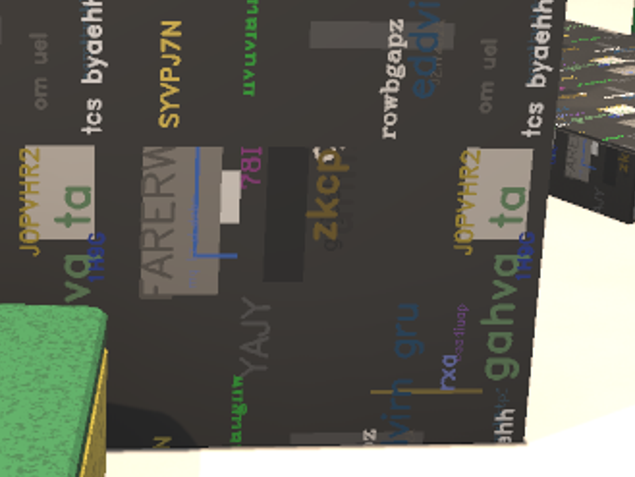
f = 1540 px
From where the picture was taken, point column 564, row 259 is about 43.5 cm away.
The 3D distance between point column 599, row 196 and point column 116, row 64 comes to 22.7 cm.
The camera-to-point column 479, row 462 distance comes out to 31.6 cm.
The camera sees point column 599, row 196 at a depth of 47.5 cm.
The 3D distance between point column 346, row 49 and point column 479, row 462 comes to 8.9 cm.
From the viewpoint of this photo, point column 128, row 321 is 30.3 cm away.
